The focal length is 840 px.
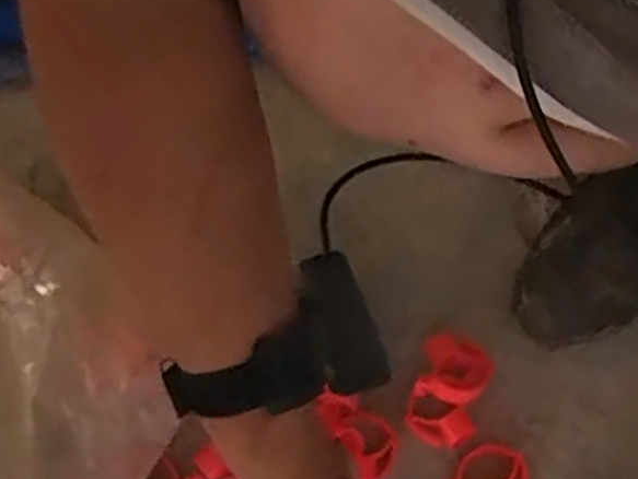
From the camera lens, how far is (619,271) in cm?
55.8

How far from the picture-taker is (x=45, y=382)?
0.55m

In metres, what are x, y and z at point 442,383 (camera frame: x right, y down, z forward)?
(0.087, 0.100, 0.574)

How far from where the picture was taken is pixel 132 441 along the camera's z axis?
0.55 metres

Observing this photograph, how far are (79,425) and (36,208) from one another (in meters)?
0.17

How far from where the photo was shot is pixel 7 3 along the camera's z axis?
0.76 m

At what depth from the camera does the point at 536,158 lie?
0.34 metres

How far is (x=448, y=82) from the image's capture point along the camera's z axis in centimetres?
29.1

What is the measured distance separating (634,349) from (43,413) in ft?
1.32

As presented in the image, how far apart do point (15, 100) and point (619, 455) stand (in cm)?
55.9

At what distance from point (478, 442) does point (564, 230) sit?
0.16 meters

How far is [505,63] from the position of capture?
274 millimetres

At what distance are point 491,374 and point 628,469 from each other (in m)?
0.12

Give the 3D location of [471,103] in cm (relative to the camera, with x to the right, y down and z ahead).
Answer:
(5.5, -4.9, 30.2)

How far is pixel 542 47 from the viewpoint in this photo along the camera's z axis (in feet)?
0.89

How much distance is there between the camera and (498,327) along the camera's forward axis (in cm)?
59.9

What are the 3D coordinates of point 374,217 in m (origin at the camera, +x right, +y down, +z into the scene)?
(0.043, -0.016, 0.629)
